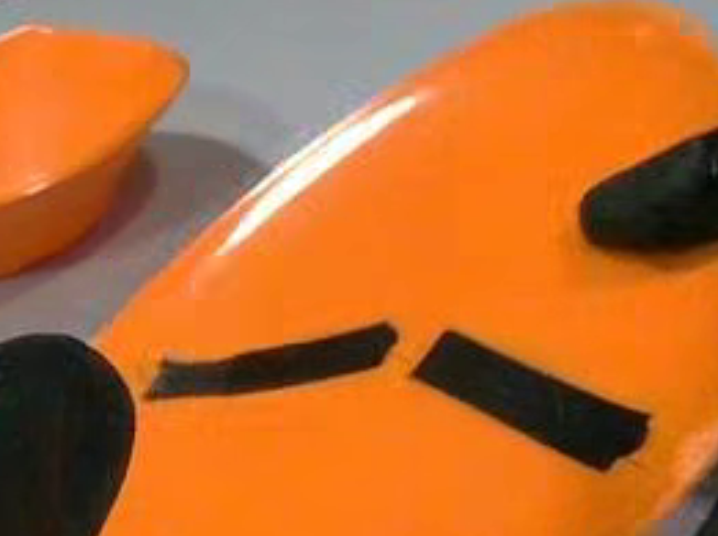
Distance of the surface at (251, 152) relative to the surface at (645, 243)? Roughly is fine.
11 inches

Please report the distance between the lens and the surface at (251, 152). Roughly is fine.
21 inches

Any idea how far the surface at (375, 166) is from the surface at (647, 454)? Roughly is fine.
7 inches

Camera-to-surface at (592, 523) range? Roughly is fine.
10 inches

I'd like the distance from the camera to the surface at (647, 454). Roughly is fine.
10 inches

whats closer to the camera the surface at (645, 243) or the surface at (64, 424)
the surface at (64, 424)

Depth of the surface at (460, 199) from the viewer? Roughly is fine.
15 inches

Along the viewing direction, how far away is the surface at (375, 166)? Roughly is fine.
16 inches

